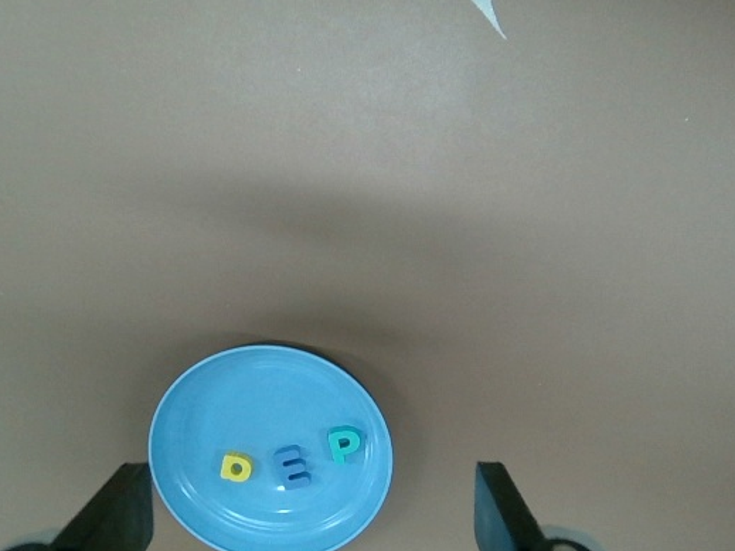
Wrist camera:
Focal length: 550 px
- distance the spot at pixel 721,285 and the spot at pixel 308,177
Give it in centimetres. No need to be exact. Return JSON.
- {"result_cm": 33}
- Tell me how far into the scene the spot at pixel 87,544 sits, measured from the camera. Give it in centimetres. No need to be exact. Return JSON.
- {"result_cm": 11}
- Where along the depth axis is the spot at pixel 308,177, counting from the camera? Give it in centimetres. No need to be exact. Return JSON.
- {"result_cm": 41}
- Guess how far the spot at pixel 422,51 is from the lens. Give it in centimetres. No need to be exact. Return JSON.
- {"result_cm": 39}
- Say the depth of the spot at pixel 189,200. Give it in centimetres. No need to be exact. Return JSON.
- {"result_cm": 41}
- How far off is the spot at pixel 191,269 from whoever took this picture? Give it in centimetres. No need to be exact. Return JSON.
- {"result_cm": 43}
